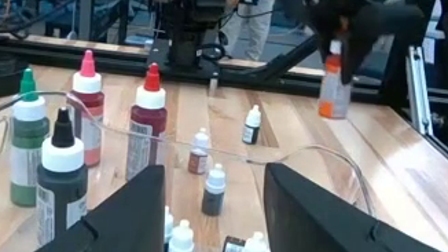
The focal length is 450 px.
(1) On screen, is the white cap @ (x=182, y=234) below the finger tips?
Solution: Yes
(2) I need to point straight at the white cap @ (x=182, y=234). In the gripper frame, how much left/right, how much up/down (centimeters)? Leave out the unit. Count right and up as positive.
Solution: -0.8, -13.7
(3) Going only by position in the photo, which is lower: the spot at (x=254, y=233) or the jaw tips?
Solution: The spot at (x=254, y=233)
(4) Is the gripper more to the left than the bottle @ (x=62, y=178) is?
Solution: No
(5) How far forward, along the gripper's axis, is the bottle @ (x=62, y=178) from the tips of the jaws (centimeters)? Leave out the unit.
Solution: 13.7
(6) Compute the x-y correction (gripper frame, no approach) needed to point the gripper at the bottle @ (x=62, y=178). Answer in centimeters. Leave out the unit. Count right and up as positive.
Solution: -7.9, -7.3
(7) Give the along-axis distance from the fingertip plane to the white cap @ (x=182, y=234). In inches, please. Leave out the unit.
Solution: 6.7
